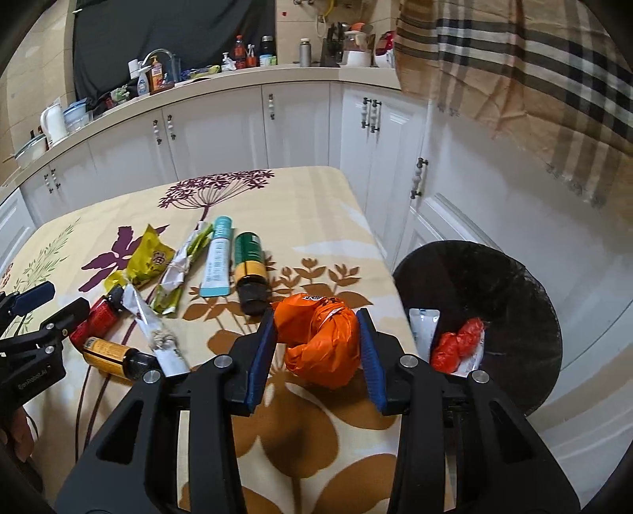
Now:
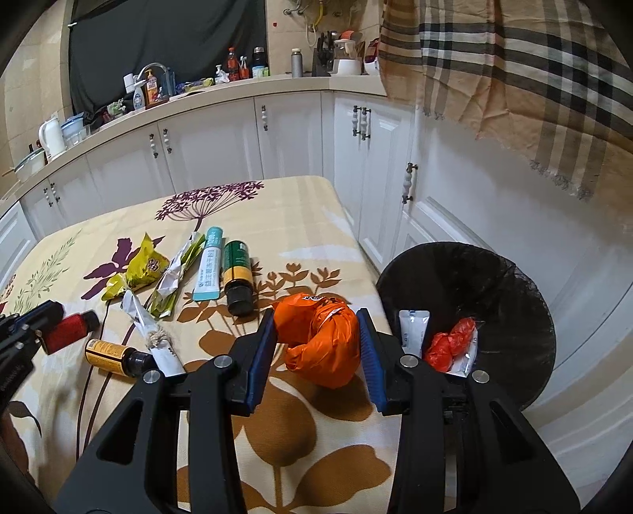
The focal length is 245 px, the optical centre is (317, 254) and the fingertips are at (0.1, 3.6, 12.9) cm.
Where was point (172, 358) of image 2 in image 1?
[178, 361]
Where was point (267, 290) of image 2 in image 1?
[281, 287]
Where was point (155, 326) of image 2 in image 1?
[159, 325]
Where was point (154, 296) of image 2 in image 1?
[158, 291]
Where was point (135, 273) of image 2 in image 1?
[139, 269]
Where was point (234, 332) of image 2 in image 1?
[246, 332]
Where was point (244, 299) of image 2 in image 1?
[257, 296]
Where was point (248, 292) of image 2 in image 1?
[262, 289]
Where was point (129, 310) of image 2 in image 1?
[130, 305]
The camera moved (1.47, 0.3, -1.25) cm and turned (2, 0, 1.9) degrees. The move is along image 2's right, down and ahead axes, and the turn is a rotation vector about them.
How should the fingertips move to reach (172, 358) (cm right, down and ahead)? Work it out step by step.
Match in image 1: (178, 361)
Lens distortion: noticeable, but triangulation still works here
With the camera's turn undone = (178, 361) rotated by (-2, 0, -1.9) degrees = (180, 376)
Shift in y = 376 − 358 = 18 px
Pixels from centre = 376 − 254 = 122 px
Depth = (focal length × move down − pixels from centre × move ahead) / shift = (245 × 0.3 − 122 × (-1.25)) / 18 = (73.5 − (-152.5)) / 18 = 226 / 18 = 12.6 cm
Right of the camera ≈ -9.3 cm
Down from the camera ≈ 6.7 cm
From the fingertips = (right, down, depth) − fingertips = (-9.3, 6.7, 12.6) − (0.1, 3.6, 12.9) = (-9.4, 3.1, -0.3) cm
Is that point where the fingertips would close? no
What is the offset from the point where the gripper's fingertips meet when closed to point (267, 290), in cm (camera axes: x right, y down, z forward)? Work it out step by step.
Match in image 1: (281, 287)
Lens distortion: too large to triangulate
Estimated depth ≈ 19.1 cm
Right of the camera = (x − centre x) × depth / focal length = (267 − 317) × 19.1 / 245 = -3.9 cm
Down from the camera = (y − centre y) × depth / focal length = (290 − 254) × 19.1 / 245 = 2.8 cm
From the fingertips = (right, down, depth) − fingertips = (-3.9, 2.8, 19.1) − (0.1, 3.6, 12.9) = (-4.0, -0.8, 6.2) cm
Is that point where the fingertips would close? no
